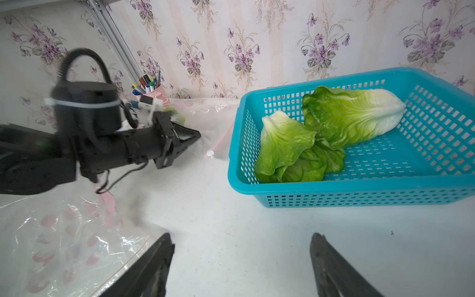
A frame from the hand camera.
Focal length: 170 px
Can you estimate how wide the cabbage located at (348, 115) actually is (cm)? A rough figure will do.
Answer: 10 centimetres
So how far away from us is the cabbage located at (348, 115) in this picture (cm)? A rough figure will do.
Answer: 31 centimetres
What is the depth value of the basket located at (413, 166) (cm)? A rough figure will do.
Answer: 29 centimetres
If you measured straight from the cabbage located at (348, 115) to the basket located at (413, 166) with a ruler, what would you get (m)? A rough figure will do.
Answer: 0.13 metres
